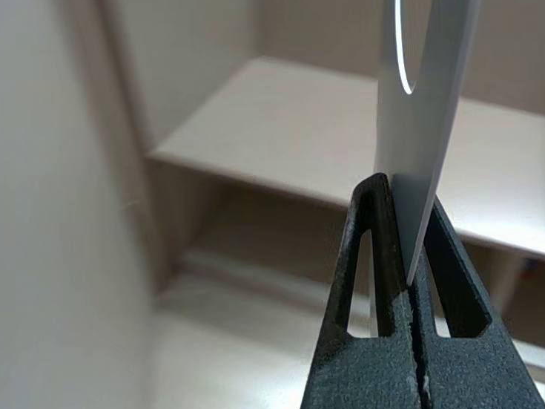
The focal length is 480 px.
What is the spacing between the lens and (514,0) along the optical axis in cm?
99.5

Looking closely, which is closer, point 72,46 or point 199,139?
point 72,46

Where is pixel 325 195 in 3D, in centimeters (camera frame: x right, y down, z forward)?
(10.4, -1.6, 93.3)

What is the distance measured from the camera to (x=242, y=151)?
1078mm

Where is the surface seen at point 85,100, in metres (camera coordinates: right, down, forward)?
(-0.316, -0.178, 0.892)

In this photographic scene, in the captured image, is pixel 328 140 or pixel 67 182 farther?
pixel 328 140

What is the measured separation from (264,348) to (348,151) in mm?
534

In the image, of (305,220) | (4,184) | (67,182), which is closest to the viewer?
(4,184)

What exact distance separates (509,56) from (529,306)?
618mm

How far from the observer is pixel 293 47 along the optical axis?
1.30 meters

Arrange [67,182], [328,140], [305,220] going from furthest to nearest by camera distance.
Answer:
[305,220], [328,140], [67,182]

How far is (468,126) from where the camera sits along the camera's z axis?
3.595ft

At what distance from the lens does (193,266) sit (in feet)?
4.20

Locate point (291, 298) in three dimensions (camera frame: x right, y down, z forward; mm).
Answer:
(49, 232, 1201)

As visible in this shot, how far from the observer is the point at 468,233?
0.85 metres

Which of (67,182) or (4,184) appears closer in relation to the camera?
(4,184)

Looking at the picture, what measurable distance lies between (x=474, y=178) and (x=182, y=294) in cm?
79.6

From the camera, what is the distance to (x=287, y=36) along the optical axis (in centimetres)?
128.0

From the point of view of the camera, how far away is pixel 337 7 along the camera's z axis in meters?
1.17

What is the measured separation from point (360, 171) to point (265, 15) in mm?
544

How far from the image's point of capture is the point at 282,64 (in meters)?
1.35

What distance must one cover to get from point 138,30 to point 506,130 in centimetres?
82.4

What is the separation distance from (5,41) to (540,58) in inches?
40.85
